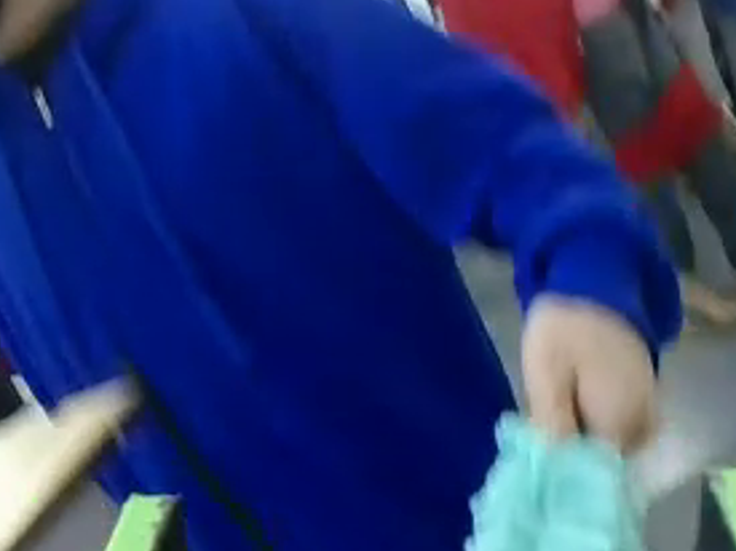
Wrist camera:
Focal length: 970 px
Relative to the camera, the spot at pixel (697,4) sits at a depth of 3.14 m.
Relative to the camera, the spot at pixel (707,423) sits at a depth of 2.12 m.
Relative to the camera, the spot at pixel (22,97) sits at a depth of 0.73 m.
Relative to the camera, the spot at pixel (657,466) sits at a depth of 2.11 m.
